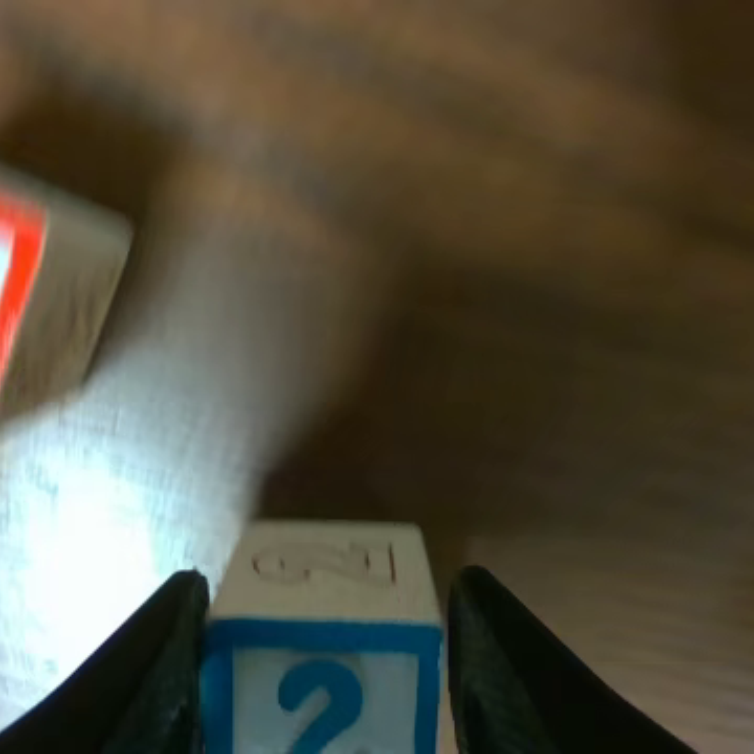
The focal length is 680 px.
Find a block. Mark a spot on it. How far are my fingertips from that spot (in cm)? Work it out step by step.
Where the fingertips would meet: at (319, 623), depth ≈ 9.5 cm
Block: at (323, 629), depth ≈ 8.1 cm
Ahead = object depth - fingertip depth = 8.1 - 9.5 = -1.4 cm
Right of the fingertips ≈ 0.1 cm
Down from the fingertips ≈ -0.4 cm
Straight-line distance = sqrt(ahead^2 + right^2 + down^2) = sqrt((-1.4)^2 + 0.1^2 + (-0.4)^2) = 1.5 cm
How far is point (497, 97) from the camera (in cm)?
9.9
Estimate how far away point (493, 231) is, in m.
0.10
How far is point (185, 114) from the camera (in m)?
0.10
